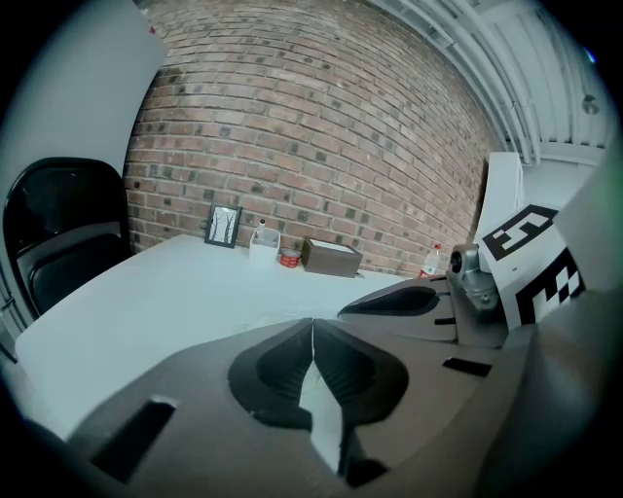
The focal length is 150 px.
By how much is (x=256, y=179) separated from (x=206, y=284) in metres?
0.383

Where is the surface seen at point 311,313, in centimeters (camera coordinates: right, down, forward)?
(0.0, 14.5, 30.2)

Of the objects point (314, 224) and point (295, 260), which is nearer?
point (295, 260)

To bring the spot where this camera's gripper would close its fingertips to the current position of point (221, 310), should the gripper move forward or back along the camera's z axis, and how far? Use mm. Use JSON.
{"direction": "forward", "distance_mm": 123}

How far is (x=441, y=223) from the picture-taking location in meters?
0.731

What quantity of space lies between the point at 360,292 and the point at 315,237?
0.275 m

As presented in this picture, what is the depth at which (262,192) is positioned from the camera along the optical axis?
0.498 m

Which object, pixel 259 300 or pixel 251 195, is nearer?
pixel 259 300

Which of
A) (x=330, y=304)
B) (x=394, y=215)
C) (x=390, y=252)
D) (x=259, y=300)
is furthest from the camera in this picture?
(x=390, y=252)

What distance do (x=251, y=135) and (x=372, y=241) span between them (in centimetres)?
66.1

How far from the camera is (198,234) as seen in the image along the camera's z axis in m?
0.487

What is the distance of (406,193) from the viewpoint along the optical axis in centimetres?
61.6

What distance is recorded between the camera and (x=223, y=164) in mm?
436

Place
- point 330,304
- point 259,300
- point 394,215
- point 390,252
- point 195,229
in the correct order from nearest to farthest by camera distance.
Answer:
point 259,300, point 330,304, point 195,229, point 394,215, point 390,252

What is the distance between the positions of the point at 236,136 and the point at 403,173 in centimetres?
71.8

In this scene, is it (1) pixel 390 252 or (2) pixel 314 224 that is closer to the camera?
(2) pixel 314 224

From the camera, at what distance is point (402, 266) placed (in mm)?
756

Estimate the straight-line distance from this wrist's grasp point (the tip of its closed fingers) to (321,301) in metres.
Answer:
0.259

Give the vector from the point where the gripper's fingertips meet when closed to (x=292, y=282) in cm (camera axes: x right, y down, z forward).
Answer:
(-6.3, 4.7, 29.4)

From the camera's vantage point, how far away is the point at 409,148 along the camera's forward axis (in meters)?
0.547

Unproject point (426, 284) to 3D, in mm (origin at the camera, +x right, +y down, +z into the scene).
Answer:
(110, 36, 118)

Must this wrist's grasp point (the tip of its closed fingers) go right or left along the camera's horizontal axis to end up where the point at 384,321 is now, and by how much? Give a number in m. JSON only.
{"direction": "right", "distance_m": 0.046}

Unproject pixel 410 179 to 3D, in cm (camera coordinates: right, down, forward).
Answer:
(47.6, -32.8, 59.8)

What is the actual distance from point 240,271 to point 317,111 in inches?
24.46

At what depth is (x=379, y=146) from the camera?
0.521 meters

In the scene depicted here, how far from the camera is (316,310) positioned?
0.316m

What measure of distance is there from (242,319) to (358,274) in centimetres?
47.9
